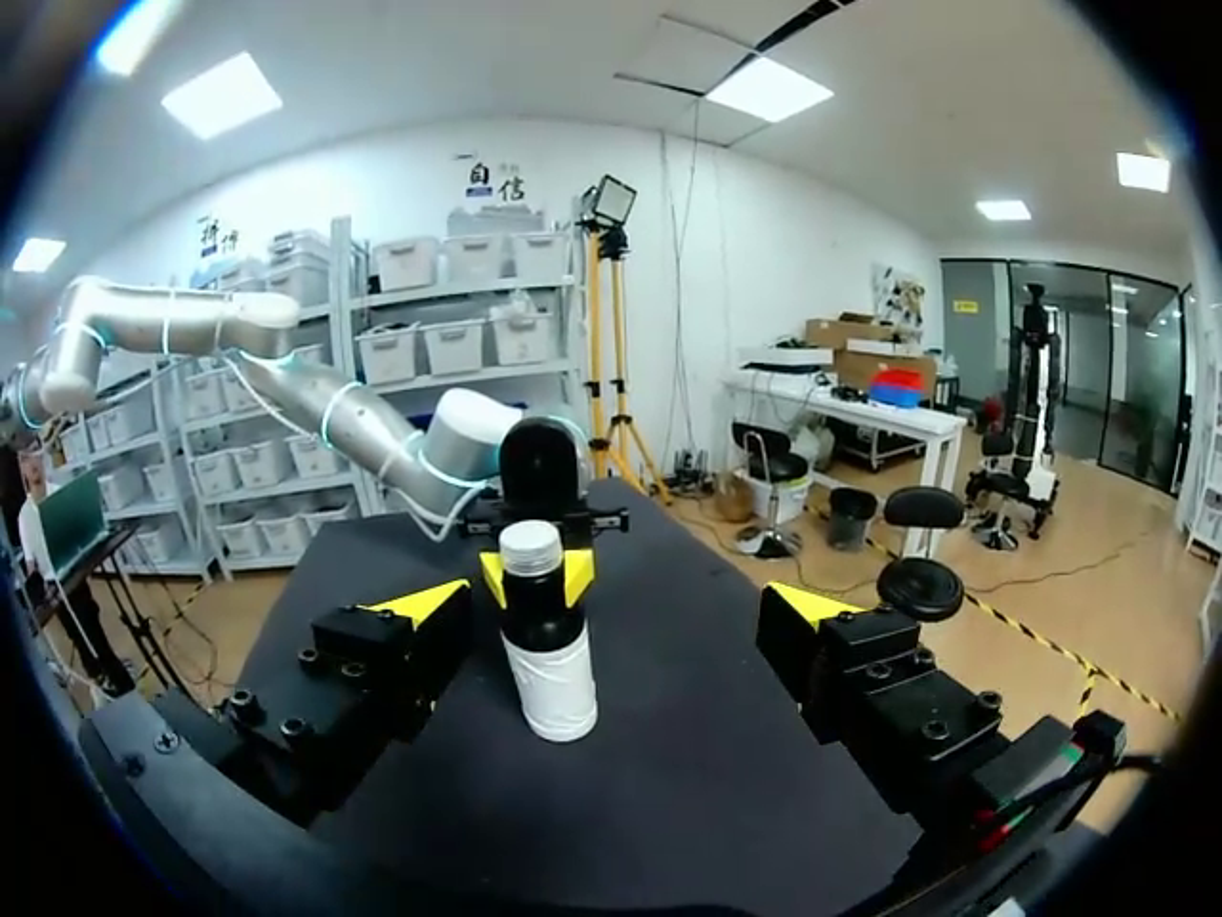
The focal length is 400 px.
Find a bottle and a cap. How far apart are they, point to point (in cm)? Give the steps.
Bottle: at (545, 635), depth ≈ 24.7 cm
Cap: at (531, 553), depth ≈ 24.1 cm
Difference across the image ≈ 6.0 cm
Depth difference = 24.7 − 24.1 = 0.6 cm
Distance = √(difference across the image² + depth difference²) = √(6.0² + 0.6²) = 6.0 cm
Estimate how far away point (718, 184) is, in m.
2.470
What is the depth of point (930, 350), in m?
3.965
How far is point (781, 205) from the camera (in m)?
2.693
